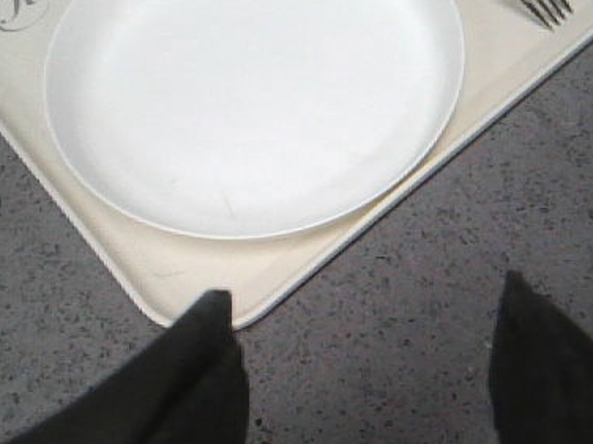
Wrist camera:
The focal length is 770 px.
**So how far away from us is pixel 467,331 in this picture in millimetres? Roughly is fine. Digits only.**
293

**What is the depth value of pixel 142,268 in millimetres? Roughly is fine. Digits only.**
320

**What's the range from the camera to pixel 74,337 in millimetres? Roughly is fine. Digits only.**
314

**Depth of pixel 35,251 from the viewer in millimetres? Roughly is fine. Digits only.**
333

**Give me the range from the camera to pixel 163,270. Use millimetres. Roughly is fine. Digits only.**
319

